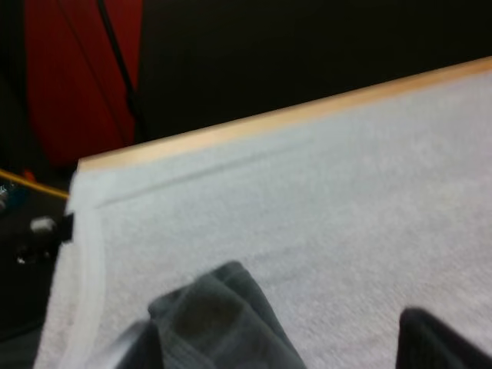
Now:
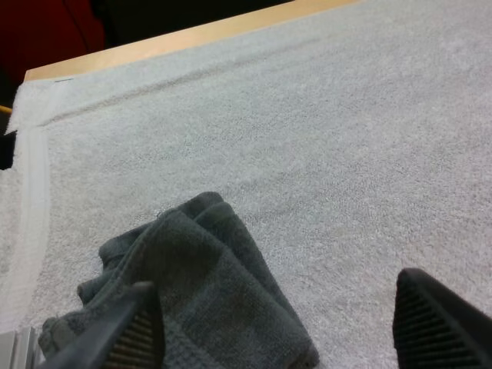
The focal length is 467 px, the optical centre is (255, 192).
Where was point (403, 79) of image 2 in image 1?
[381, 174]
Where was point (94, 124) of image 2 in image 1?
[137, 207]
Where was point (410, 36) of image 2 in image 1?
[387, 140]
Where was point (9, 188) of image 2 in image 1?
[71, 259]
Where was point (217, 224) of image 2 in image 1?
[238, 286]
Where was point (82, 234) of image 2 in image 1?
[132, 295]
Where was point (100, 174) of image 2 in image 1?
[144, 248]
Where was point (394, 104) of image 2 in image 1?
[374, 195]
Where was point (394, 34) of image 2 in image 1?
[375, 138]
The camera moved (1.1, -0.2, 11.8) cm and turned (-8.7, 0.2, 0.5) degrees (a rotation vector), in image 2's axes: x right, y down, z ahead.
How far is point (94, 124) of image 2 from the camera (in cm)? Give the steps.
Same point in image 1: (137, 207)
Lens distortion: small
Corrected for the turn = (137, 207) rotated by (8.7, -0.2, -0.5) degrees = (134, 137)
Disparity in x = 134 − 94 = 40 px
Pixels from centre = 134 − 255 = -121 px
Depth = (focal length × move right − pixels from centre × move ahead) ÷ disparity = (467 × 1.1 − (-121) × 11.8) ÷ 40 = (513.7 − (-1427.8)) ÷ 40 = 1941.5 ÷ 40 = 48.5 cm
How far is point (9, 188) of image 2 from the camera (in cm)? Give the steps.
Same point in image 1: (71, 259)
Lens distortion: small
Corrected for the turn = (71, 259) rotated by (8.7, -0.2, -0.5) degrees = (71, 189)
Disparity in x = 71 − 9 = 62 px
Pixels from centre = 71 − 255 = -184 px
Depth = (focal length × move right − pixels from centre × move ahead) ÷ disparity = (467 × 1.1 − (-184) × 11.8) ÷ 62 = (513.7 − (-2171.2)) ÷ 62 = 2684.9 ÷ 62 = 43.3 cm
